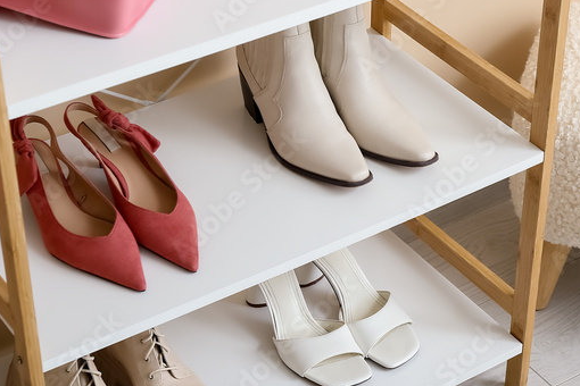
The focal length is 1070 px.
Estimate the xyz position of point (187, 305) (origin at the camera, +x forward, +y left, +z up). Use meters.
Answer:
(1.20, 0.11, -0.13)

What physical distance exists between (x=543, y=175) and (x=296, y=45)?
14.8 inches

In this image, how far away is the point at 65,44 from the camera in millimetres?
1053

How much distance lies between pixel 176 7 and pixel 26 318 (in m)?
0.35

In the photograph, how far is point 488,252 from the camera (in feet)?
6.27

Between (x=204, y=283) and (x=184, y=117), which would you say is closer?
(x=204, y=283)

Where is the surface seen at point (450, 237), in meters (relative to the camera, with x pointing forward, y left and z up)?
(1.87, -0.28, -0.08)

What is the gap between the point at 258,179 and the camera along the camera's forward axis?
53.9 inches

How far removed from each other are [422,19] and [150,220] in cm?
56

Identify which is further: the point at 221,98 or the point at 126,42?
the point at 221,98

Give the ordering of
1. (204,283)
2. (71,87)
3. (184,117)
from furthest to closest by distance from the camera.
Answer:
(184,117), (204,283), (71,87)

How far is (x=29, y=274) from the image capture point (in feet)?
3.47

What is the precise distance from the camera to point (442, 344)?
1.56m

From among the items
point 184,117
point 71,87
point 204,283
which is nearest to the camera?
point 71,87

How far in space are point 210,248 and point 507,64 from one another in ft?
2.95

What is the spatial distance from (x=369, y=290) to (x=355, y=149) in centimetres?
29

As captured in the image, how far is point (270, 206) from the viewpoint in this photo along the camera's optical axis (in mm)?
1328

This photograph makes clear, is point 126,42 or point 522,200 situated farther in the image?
point 522,200

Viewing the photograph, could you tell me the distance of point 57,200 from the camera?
1306 mm

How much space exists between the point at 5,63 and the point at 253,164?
43 cm

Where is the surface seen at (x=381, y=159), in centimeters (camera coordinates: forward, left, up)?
(141, -12, 4)

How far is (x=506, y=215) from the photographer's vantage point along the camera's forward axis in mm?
1994

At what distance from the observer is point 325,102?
4.52 feet
